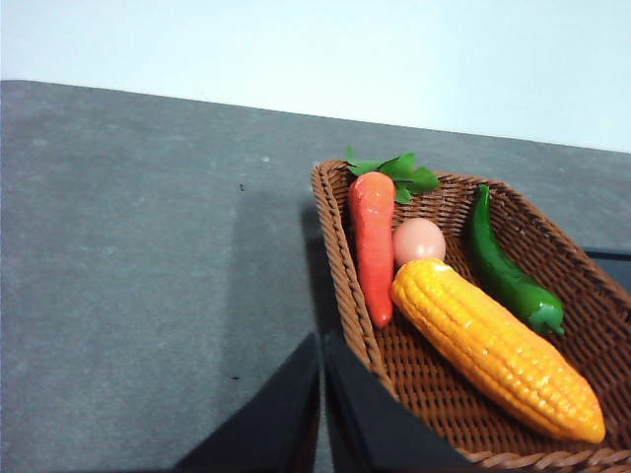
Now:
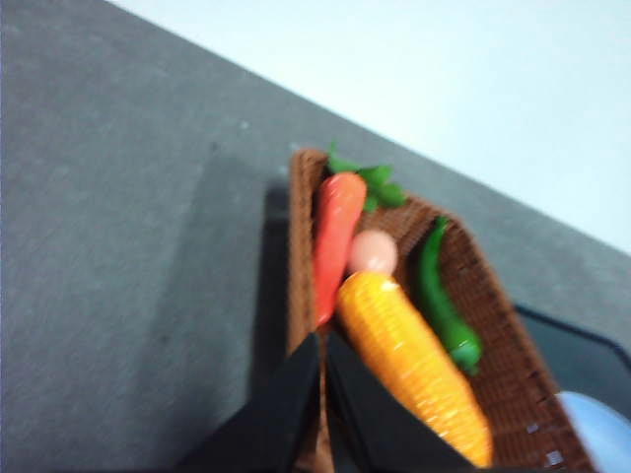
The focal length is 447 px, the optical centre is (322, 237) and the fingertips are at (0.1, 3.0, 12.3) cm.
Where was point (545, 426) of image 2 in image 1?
out of view
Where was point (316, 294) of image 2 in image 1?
[368, 295]
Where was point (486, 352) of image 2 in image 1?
[568, 308]
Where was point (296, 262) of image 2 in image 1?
[337, 270]
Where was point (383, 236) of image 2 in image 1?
[424, 221]
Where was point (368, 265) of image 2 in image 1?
[417, 254]
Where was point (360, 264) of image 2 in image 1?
[408, 255]
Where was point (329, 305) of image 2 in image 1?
[387, 303]
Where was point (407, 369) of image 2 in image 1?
[485, 345]
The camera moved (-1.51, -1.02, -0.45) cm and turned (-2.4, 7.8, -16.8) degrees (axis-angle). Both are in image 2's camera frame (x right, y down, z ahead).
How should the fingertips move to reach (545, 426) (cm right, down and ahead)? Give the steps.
Same point in image 1: out of view, so can't triangulate
Estimated depth ≈ 28.7 cm
Right of the camera = (x - centre x) * depth / focal length = (545 - 322) * 28.7 / 447 = 14.3 cm
Down from the camera = (y - centre y) * depth / focal length = (426 - 237) * 28.7 / 447 = 12.1 cm
From the fingertips = (right, down, depth) - fingertips = (14.3, 12.1, 28.7) - (0.1, 3.0, 12.3) = (14.2, 9.1, 16.4) cm
Between the fingers? no
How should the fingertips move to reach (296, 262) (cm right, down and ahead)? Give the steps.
Same point in image 1: (337, 270)
Lens distortion: small
With the camera's turn undone = (337, 270) rotated by (2.4, -7.8, 16.8) degrees = (269, 246)
Disparity in x = 269 - 296 = -27 px
Pixels from centre = 269 - 322 = -53 px
Depth = (focal length * move right - pixels from centre * move ahead) / disparity = (447 * (-1.51) - (-53) * (-0.45)) / (-27) = (-674.97 - 23.85) / (-27) = -698.82 / (-27) = 25.9 cm
Right of the camera = (x - centre x) * depth / focal length = (296 - 322) * 25.9 / 447 = -1.5 cm
Down from the camera = (y - centre y) * depth / focal length = (262 - 237) * 25.9 / 447 = 1.4 cm
From the fingertips = (right, down, depth) - fingertips = (-1.5, 1.4, 25.9) - (0.1, 3.0, 12.3) = (-1.6, -1.6, 13.6) cm
Between the fingers? no
